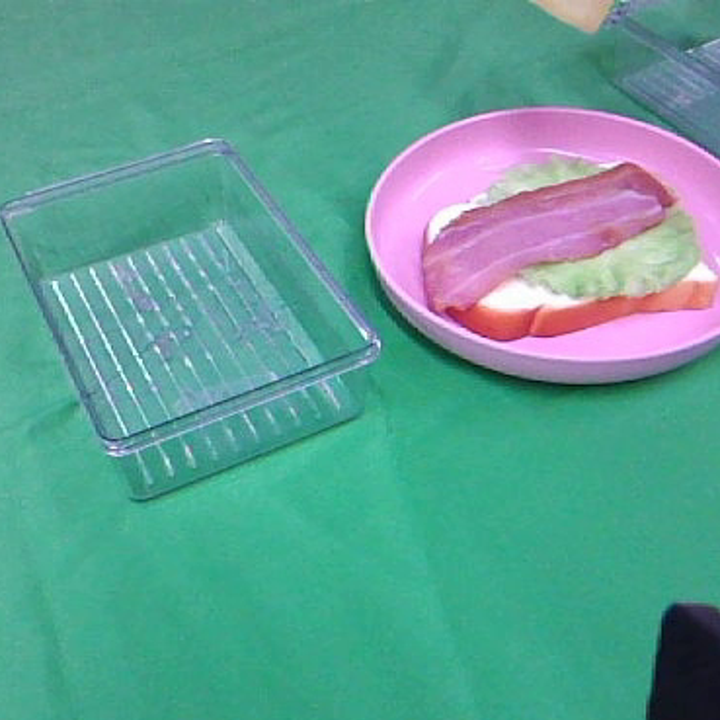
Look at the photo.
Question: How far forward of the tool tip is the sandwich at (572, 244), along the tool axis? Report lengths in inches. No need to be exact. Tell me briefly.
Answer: Around 16 inches forward.

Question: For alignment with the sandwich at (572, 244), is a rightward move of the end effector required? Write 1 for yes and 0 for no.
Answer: 1

